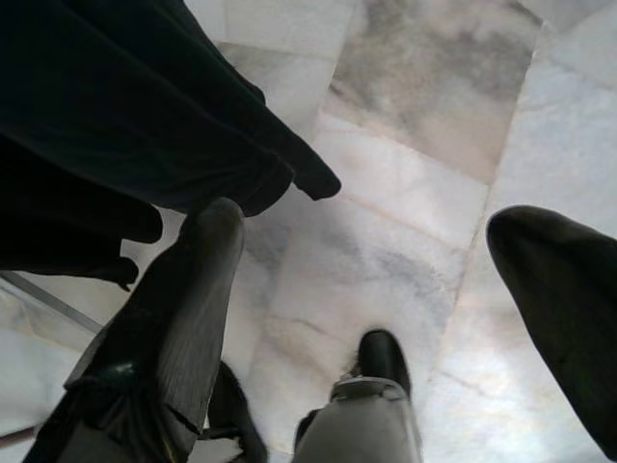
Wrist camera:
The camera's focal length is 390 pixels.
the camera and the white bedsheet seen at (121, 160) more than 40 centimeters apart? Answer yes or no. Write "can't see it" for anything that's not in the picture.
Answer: can't see it
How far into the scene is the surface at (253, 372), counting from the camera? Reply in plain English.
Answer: The range from the camera to the surface at (253, 372) is 62.4 centimeters.
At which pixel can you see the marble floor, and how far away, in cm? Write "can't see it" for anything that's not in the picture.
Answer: (405, 192), 61.0 centimeters
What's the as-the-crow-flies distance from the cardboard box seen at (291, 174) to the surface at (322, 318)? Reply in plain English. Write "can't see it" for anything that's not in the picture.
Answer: can't see it
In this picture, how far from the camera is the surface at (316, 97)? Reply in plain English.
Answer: The range from the camera to the surface at (316, 97) is 66.0 centimeters.
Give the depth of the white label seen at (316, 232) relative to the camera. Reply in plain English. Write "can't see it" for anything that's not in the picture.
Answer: can't see it
